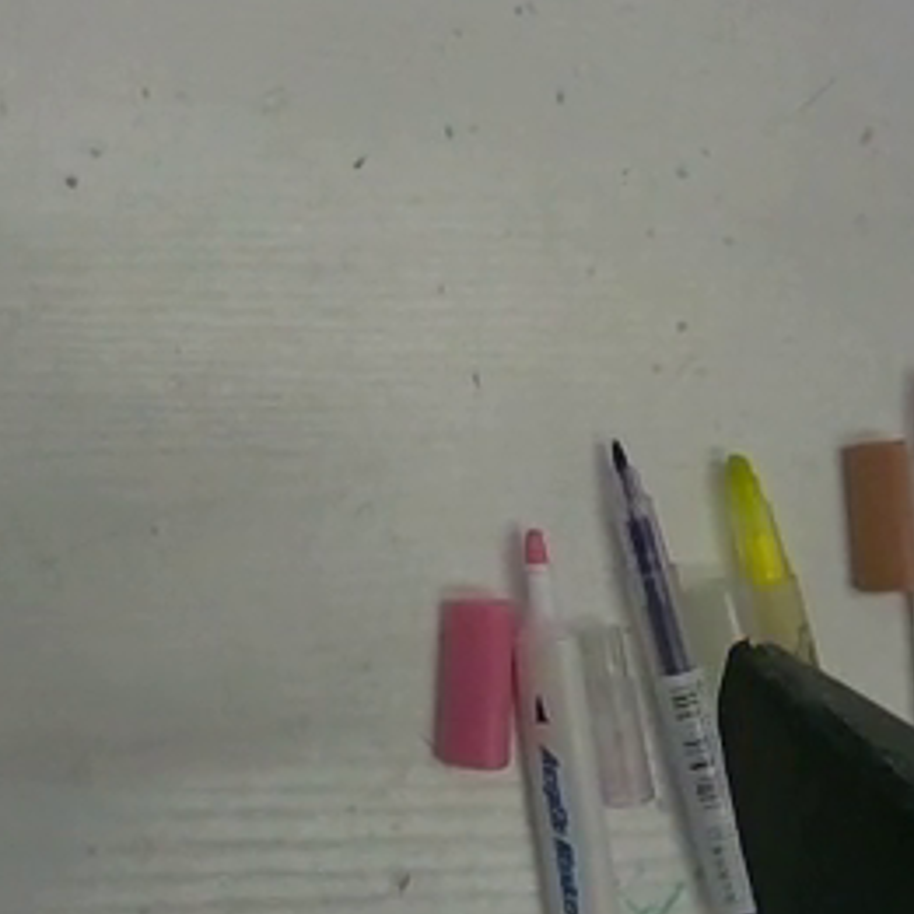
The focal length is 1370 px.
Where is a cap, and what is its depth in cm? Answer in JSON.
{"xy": [478, 628], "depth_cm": 25.2}
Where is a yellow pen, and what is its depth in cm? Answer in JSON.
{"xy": [775, 593], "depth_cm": 26.8}
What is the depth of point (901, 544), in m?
0.28
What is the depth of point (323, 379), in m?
0.25
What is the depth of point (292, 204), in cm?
24.8
